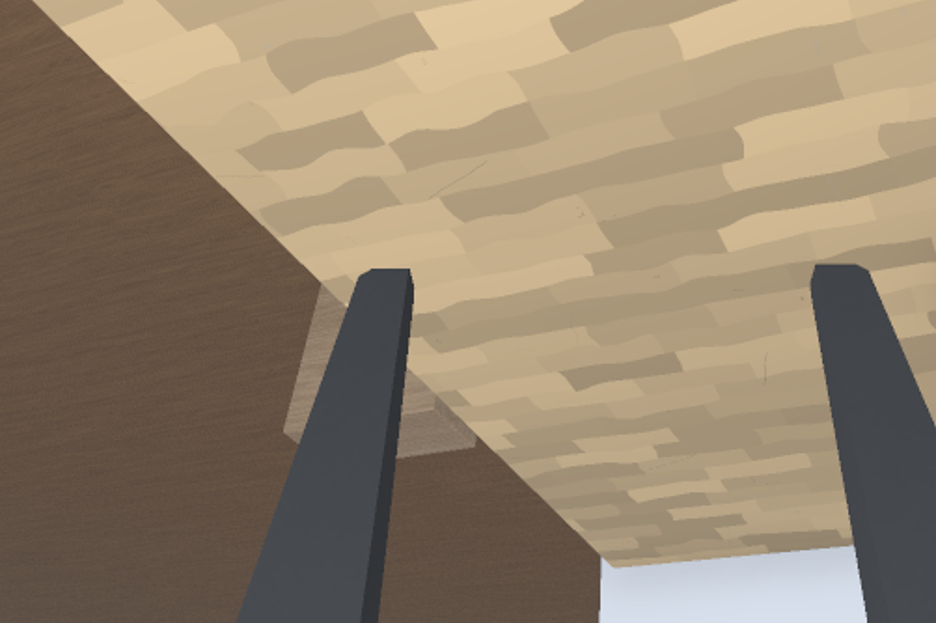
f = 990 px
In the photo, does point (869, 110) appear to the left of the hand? no
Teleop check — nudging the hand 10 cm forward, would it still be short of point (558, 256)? yes
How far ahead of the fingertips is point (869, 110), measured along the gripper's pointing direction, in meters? 0.222 m
